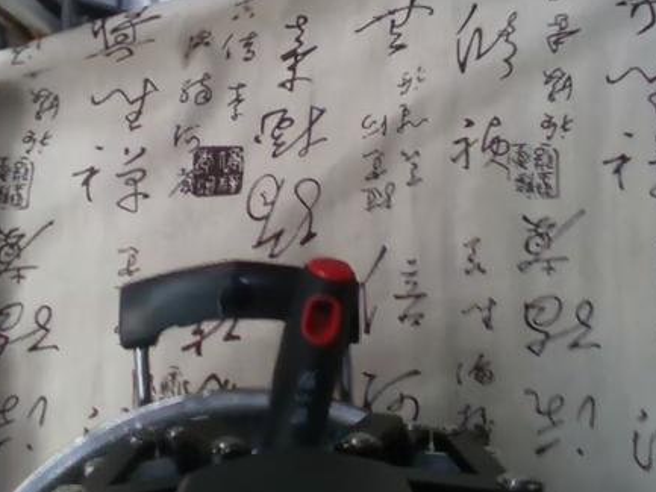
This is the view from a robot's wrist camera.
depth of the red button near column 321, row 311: 25.4 cm
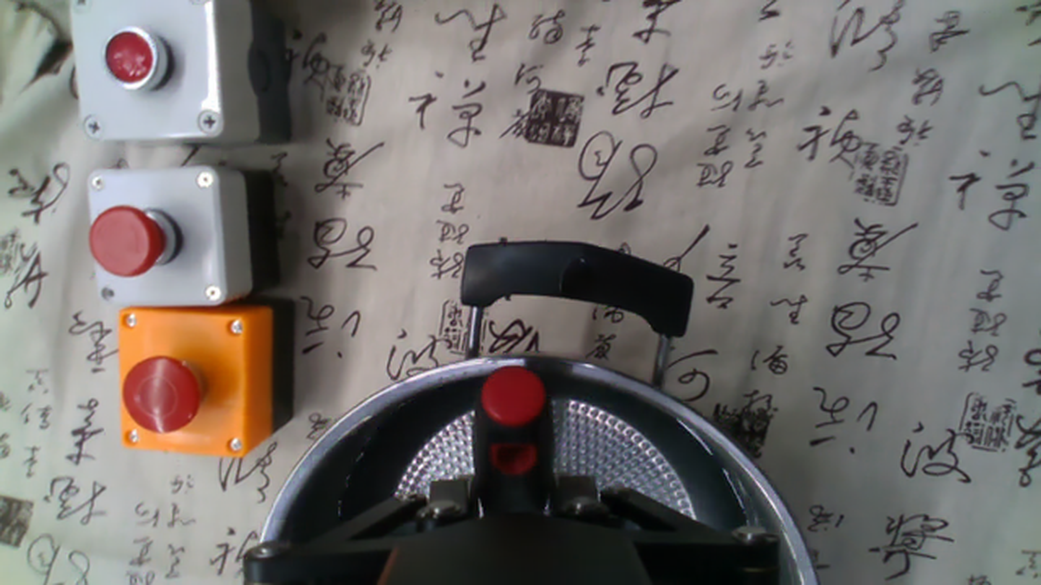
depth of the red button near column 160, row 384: 37.3 cm
